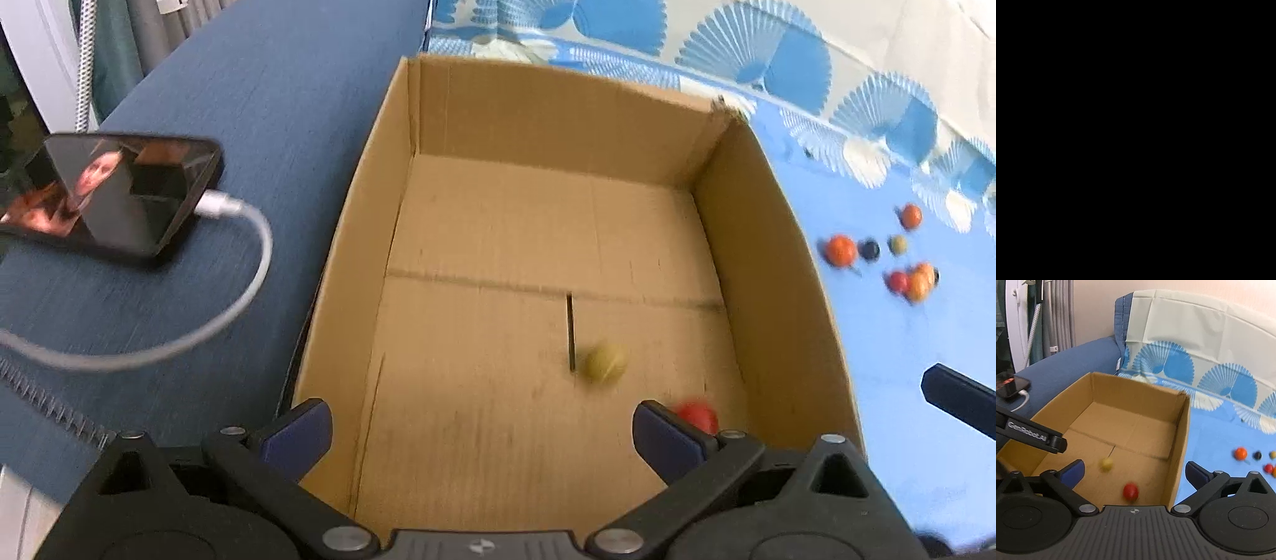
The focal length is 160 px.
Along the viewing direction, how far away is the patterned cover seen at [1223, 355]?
53.6 cm
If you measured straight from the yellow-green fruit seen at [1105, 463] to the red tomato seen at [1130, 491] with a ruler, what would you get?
8.7 cm
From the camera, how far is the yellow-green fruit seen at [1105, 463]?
32.5 cm
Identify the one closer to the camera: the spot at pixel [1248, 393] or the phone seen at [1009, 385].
the phone seen at [1009, 385]
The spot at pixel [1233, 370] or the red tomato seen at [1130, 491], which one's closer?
the red tomato seen at [1130, 491]
